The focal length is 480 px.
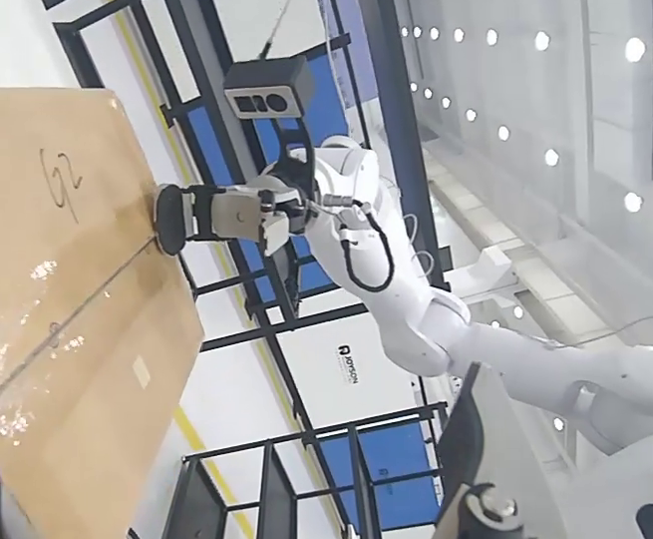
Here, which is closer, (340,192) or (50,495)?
(50,495)

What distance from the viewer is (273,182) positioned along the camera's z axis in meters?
0.438

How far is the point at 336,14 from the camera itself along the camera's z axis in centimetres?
282.6

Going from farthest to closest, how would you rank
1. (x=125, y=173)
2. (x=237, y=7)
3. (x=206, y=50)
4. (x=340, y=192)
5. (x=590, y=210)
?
1. (x=590, y=210)
2. (x=237, y=7)
3. (x=206, y=50)
4. (x=340, y=192)
5. (x=125, y=173)

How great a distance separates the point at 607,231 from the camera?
5676 mm

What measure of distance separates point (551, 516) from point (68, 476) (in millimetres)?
204

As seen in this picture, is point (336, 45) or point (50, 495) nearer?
point (50, 495)

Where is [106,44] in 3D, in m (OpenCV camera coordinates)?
(-1.154, -1.195, 2.529)

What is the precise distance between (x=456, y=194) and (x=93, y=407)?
6.788m

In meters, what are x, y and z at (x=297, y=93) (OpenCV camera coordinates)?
(-0.023, -0.130, 0.381)

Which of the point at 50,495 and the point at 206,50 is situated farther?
the point at 206,50

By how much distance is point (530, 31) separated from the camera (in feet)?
18.704

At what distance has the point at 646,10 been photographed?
4.666 meters

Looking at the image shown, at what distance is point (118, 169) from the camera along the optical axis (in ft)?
1.190

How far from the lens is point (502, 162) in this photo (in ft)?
21.720

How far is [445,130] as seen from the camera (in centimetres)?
701.8

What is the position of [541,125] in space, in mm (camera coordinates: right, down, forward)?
(2350, -1563, 6009)

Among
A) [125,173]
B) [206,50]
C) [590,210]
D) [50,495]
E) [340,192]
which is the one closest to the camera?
[50,495]

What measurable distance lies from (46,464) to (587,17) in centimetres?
607.5

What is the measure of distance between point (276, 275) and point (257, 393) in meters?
2.242

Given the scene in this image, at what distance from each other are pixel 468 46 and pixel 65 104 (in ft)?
22.845

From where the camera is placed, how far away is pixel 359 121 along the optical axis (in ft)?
10.061

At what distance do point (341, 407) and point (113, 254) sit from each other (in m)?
3.616
